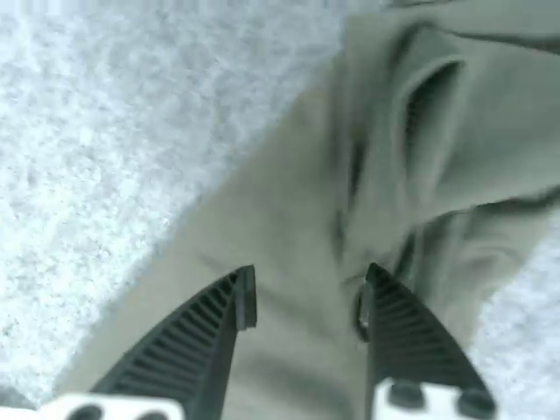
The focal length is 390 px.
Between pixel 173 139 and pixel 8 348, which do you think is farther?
pixel 8 348

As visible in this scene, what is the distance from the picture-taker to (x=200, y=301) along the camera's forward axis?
0.368 ft

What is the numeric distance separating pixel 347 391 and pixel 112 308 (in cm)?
12.0

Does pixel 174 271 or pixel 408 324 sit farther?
pixel 174 271

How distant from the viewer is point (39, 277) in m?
0.18

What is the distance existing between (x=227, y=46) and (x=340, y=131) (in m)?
0.06

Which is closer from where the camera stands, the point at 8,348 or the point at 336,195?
the point at 336,195

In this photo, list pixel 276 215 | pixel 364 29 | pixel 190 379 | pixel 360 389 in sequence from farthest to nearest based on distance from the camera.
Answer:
pixel 360 389 > pixel 276 215 > pixel 364 29 > pixel 190 379

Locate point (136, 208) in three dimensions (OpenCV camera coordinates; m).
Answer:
(-0.062, -0.001, 0.173)

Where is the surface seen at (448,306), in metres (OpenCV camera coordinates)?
(0.075, 0.042, 0.175)

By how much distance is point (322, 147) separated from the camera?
0.16 meters

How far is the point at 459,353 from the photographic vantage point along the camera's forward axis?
89 millimetres

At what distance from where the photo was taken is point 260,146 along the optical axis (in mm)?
163

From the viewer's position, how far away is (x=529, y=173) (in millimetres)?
155

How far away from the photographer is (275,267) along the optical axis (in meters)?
0.18

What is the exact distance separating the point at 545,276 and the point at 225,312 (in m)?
0.15

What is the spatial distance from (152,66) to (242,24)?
0.04 meters

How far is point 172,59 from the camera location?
0.507 ft

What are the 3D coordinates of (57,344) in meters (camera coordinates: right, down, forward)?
(-0.108, 0.065, 0.194)

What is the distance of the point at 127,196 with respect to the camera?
0.17 metres

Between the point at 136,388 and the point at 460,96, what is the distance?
146mm

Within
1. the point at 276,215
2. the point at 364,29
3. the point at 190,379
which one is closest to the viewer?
the point at 190,379

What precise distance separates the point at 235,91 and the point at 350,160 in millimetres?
54
